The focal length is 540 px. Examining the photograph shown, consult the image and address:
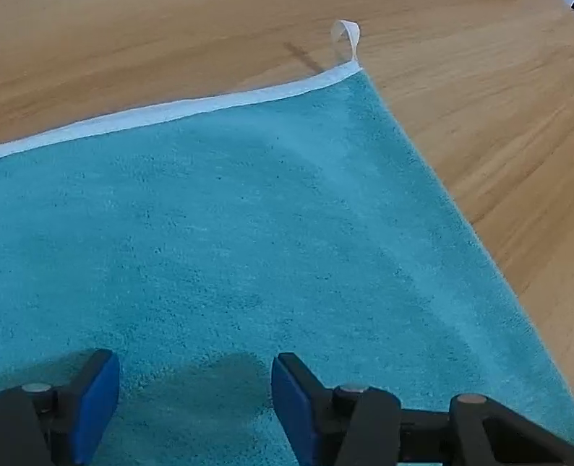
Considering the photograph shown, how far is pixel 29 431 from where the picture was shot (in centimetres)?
7.6

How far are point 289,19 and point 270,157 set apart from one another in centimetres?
12.0

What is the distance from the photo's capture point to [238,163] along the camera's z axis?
0.731 feet

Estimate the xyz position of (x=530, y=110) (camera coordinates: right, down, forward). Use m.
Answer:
(0.177, -0.086, 0.353)

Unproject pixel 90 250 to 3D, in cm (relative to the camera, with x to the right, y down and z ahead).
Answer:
(-6.8, 0.6, 17.9)

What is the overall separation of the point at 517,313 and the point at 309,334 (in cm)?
11.1

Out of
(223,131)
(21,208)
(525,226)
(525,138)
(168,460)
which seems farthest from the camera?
(525,138)

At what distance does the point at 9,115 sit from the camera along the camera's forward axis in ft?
0.658

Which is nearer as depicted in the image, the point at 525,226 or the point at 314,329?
the point at 314,329

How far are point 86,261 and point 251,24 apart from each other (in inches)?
6.99

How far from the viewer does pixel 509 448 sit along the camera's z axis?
0.087m

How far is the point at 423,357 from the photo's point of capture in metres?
0.204

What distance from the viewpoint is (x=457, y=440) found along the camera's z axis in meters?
0.086

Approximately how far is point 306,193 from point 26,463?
17.5 cm

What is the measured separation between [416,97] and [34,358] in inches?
9.74

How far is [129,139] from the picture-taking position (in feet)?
0.692

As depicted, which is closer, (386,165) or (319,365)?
(319,365)

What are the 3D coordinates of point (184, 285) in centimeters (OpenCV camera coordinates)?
(-3.5, 1.8, 18.5)

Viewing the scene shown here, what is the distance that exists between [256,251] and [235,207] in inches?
0.80

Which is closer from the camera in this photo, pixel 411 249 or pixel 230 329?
pixel 230 329

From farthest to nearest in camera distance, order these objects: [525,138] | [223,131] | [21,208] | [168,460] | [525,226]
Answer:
[525,138]
[525,226]
[223,131]
[21,208]
[168,460]

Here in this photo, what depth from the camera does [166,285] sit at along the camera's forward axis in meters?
0.182

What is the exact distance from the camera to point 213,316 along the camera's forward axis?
183 millimetres
